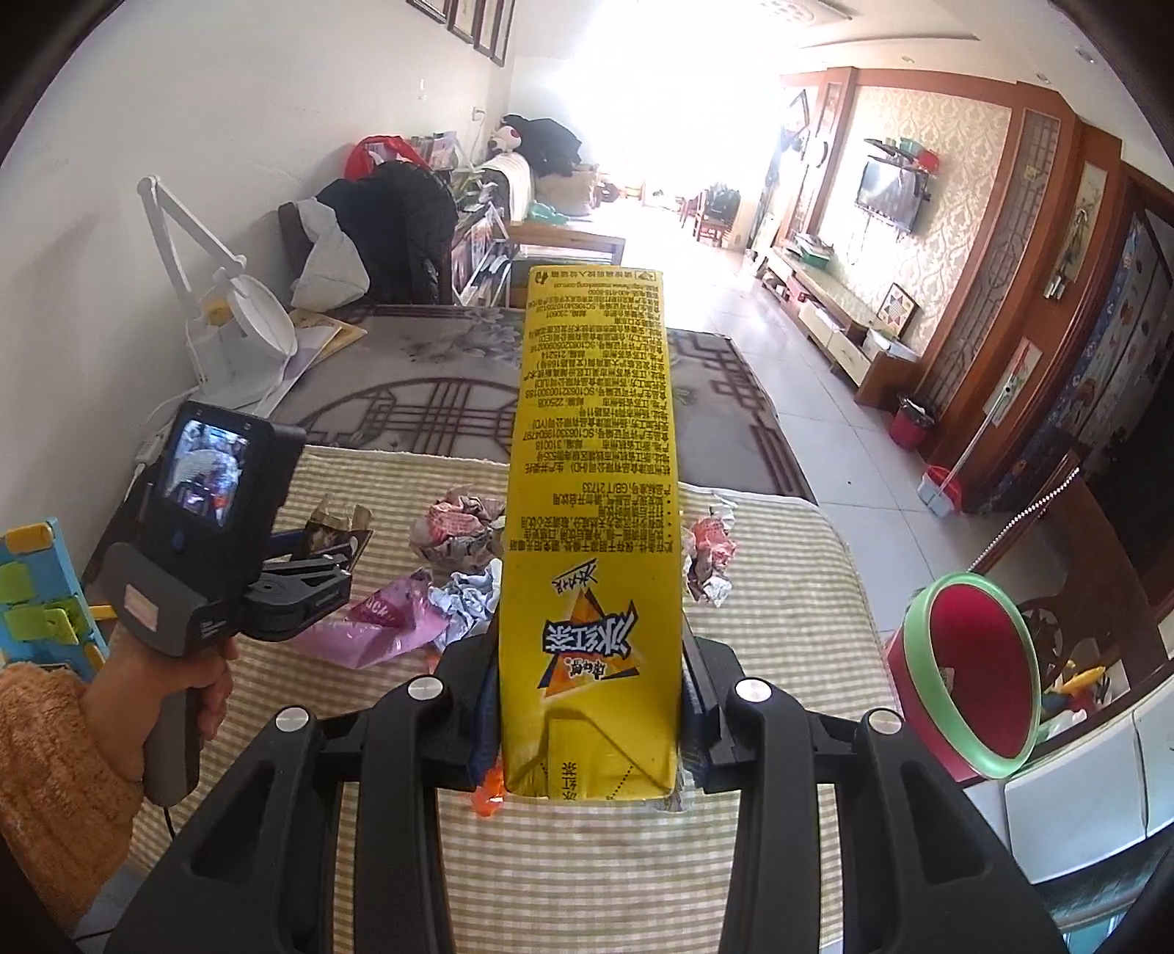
- Across, is the tall yellow drink carton near (591, 514) bigger than 3 in?
- no
- What's the depth of the tall yellow drink carton near (591, 514) in this frame?
- 3.7 in
